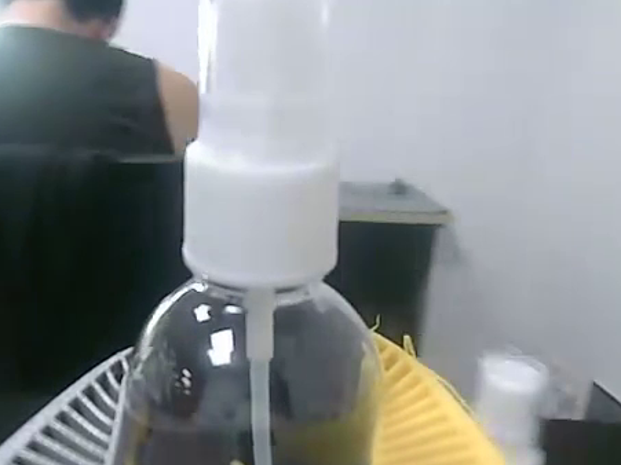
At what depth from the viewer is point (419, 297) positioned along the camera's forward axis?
5.711ft

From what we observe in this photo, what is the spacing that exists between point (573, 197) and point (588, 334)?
0.984ft

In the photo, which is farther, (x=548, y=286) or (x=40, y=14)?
(x=548, y=286)

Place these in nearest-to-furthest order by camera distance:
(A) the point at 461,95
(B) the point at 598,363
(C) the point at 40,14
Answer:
(C) the point at 40,14, (B) the point at 598,363, (A) the point at 461,95

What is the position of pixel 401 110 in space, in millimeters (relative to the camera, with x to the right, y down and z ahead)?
(267, -361, 1900)

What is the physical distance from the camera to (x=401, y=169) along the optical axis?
6.296ft

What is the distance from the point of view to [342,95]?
1920 millimetres

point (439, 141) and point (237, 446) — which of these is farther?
point (439, 141)

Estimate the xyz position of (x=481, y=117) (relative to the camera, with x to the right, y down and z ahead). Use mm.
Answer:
(461, -313, 1770)

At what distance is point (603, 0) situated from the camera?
1.355 metres

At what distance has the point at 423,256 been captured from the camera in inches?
67.52

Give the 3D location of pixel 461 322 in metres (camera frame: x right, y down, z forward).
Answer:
(0.428, 0.257, 1.836)

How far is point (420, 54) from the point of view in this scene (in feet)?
6.108

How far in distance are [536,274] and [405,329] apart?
36.3 cm

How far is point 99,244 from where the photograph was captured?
618 mm

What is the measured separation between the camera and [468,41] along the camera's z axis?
1795mm

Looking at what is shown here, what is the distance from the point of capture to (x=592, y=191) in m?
1.368

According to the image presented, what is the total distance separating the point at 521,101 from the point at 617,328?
2.109ft

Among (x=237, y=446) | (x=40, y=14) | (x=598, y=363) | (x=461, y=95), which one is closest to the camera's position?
(x=237, y=446)

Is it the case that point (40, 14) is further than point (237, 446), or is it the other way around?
point (40, 14)

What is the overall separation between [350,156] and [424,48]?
0.369 meters

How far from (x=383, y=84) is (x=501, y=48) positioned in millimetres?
346

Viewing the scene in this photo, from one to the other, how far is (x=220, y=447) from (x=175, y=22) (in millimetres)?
2052
